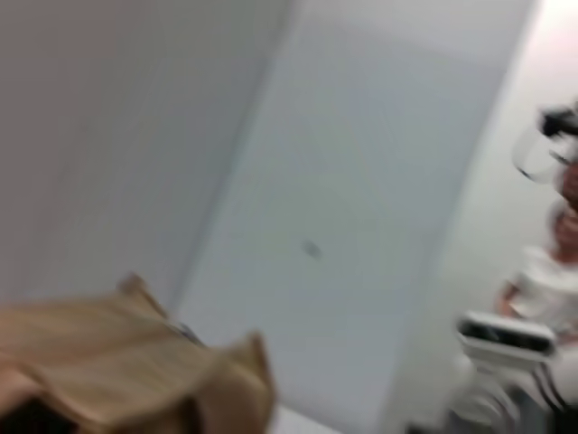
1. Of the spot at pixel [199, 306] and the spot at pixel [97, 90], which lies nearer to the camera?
the spot at pixel [97, 90]
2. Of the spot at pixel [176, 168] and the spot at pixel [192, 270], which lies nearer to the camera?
the spot at pixel [176, 168]
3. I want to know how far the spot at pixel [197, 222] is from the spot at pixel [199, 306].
14.4 centimetres
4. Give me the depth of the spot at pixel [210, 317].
93.3 centimetres
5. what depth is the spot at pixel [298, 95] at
90.2 centimetres
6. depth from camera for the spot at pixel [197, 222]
90.9 centimetres
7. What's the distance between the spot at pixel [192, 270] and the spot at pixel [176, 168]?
22.3 centimetres
